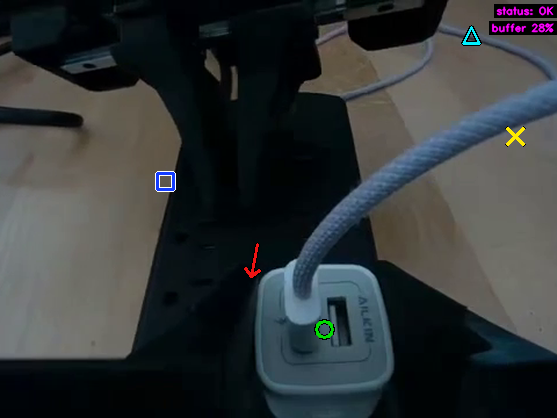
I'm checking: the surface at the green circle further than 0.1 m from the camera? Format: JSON {"answer": false}
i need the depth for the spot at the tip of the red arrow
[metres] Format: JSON {"answer_m": 0.093}
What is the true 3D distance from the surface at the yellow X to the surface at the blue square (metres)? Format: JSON {"answer_m": 0.211}
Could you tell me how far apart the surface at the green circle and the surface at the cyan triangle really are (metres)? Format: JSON {"answer_m": 0.295}
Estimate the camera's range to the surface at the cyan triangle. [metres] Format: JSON {"answer_m": 0.289}
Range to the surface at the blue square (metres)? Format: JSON {"answer_m": 0.237}
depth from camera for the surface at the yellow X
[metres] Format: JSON {"answer_m": 0.217}
